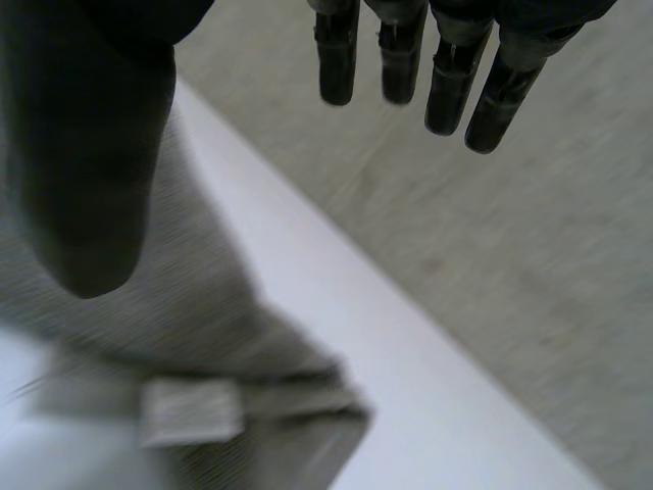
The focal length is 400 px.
Give the depth of the surface at (586, 332) relative to the camera. In inches, please. Roughly 23.0 inches
What distance separates the surface at (386, 433) from the camera in inches? Roughly 14.5 inches
i need the depth for the surface at (610, 436)
In inches, please. Roughly 22.9 inches
